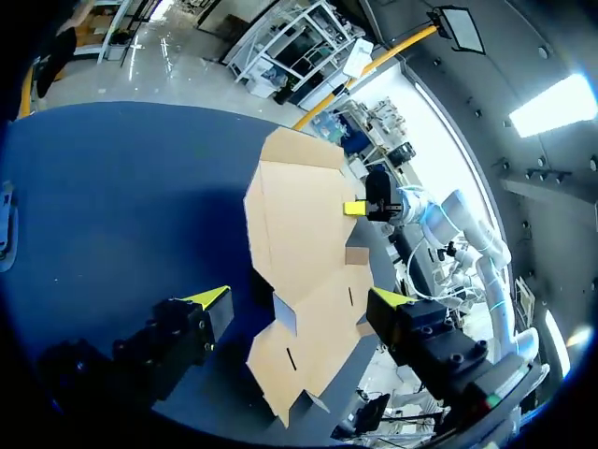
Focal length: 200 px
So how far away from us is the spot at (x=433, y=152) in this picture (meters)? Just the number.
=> 3.5
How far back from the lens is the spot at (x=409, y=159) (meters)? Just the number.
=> 3.7
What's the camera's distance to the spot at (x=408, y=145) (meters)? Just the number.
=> 3.6
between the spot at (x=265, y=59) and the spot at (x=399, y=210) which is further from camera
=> spot at (x=265, y=59)
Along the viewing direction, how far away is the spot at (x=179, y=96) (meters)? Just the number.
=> 1.3
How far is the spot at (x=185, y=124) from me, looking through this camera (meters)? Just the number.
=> 0.3
